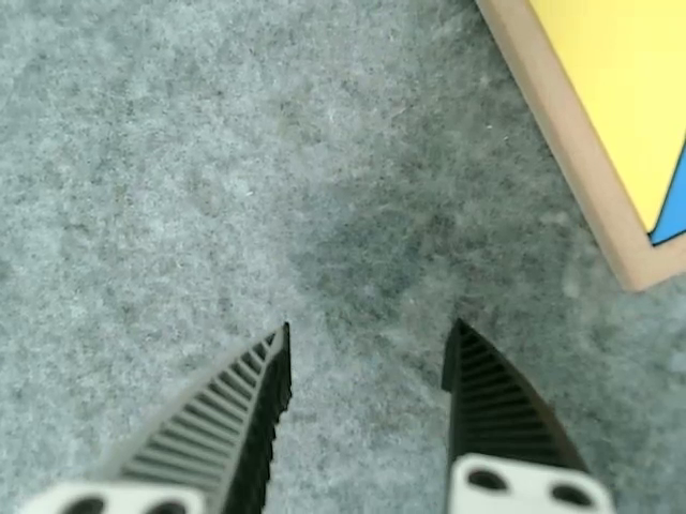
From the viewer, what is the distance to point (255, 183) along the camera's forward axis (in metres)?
0.141

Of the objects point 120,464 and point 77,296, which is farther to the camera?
point 77,296

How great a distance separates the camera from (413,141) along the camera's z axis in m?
0.136

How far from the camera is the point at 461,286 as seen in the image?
135 mm

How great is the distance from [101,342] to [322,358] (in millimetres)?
67

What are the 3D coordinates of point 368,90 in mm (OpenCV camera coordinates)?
(10, -45, 138)

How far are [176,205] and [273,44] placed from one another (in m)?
0.055

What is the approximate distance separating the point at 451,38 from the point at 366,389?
0.332ft

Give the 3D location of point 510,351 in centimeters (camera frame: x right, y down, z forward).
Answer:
(4.9, 2.8, 13.4)

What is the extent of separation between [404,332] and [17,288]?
0.386 feet

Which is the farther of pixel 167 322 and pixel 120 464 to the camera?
pixel 167 322

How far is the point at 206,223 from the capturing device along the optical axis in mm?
143

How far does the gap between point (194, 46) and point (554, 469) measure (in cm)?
13.8

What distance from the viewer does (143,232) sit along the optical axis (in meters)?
0.145

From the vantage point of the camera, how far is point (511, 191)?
0.438 feet

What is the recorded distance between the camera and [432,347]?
13.6cm

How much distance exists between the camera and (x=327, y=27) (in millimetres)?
140

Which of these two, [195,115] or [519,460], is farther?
[195,115]

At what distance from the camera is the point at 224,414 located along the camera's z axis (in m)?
0.090

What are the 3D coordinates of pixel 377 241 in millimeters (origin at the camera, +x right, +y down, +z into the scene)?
(13, -3, 138)

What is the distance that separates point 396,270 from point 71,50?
0.387 ft
